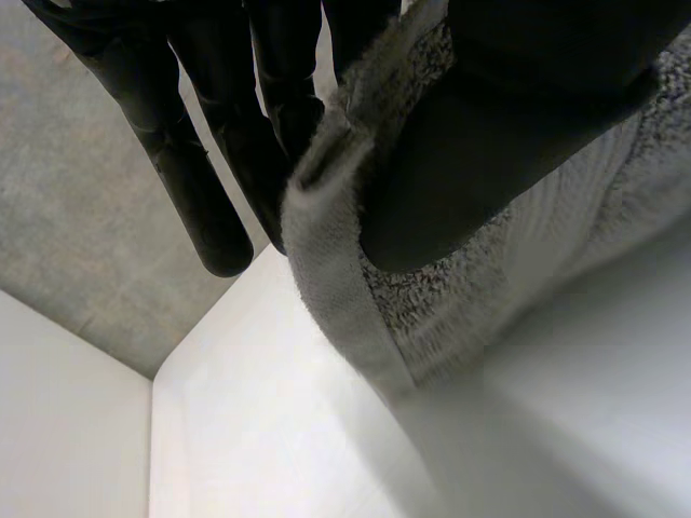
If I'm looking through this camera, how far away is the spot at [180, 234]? Around 71.2 cm
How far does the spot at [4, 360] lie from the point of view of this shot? Around 50.9 cm
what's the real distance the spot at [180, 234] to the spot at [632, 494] Around 68.6 cm
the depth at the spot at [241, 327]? Around 59.1 cm
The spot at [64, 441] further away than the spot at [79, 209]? No
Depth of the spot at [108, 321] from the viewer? Around 69.7 cm
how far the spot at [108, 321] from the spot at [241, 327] Around 26.9 cm
